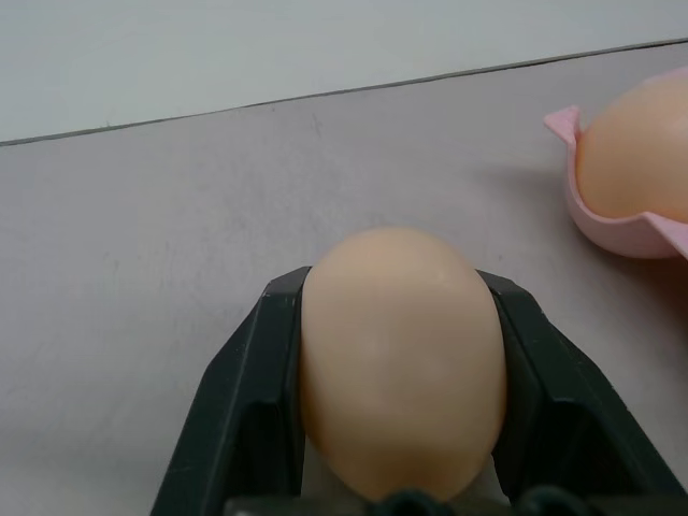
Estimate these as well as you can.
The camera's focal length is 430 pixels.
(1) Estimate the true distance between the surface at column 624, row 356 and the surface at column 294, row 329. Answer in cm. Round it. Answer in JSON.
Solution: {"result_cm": 8}
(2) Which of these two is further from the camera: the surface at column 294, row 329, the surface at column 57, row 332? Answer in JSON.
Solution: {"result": "surface at column 57, row 332"}
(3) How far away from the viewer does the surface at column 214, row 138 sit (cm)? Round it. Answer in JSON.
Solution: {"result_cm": 15}
